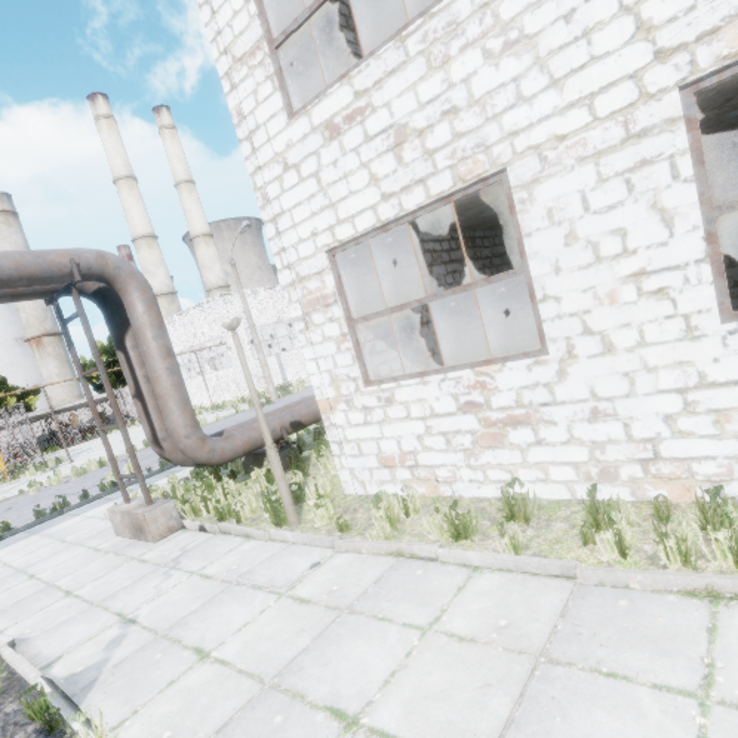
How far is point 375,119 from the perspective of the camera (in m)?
6.12

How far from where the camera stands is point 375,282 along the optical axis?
30.4 ft

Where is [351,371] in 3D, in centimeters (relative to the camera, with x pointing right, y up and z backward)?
(-26, -5, -738)

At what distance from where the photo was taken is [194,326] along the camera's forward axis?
3722 centimetres

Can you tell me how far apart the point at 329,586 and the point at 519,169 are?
5011mm

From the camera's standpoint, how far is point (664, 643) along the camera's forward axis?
10.4ft

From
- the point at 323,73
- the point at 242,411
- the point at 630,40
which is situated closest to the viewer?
the point at 630,40

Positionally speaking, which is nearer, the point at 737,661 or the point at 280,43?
the point at 737,661

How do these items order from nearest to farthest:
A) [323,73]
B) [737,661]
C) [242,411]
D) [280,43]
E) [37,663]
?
[737,661]
[37,663]
[280,43]
[323,73]
[242,411]

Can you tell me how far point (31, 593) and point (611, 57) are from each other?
1059 centimetres

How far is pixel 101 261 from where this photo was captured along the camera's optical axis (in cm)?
859

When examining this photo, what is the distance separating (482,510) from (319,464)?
446 cm

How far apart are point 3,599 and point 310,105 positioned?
30.0ft

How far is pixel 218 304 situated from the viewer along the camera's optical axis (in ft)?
114

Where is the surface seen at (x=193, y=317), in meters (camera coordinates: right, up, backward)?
(-13.57, 3.86, -37.04)

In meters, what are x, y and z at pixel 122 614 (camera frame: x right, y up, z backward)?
(-3.16, -3.15, -5.95)

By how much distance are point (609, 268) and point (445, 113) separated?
2560mm

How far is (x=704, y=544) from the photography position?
411 cm

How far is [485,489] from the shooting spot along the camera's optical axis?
6.38m

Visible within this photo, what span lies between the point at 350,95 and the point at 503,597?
20.1 feet

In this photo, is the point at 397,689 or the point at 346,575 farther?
the point at 346,575

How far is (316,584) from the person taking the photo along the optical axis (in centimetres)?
532

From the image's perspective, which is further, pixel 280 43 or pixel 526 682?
pixel 280 43
